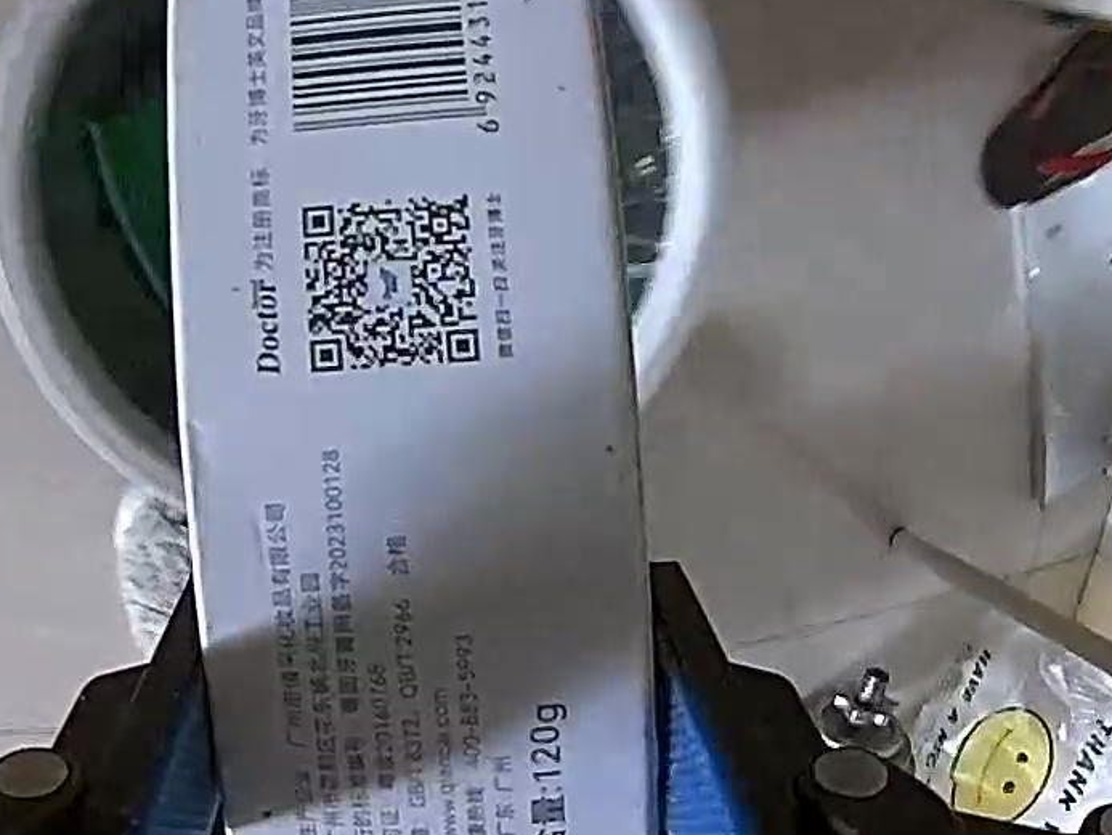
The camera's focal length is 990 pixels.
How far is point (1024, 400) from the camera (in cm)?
78.3
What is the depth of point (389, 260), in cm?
9.9
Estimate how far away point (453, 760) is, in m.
0.10
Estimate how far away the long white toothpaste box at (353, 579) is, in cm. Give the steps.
Real span ≈ 4.6 cm
Edges: (196, 590), (644, 559)
Apparent span = √((644 − 196)² + (590 − 559)²) = 449 px
Depth = focal length × real span / apparent span = 990 × 4.6 / 449 = 10.1 cm
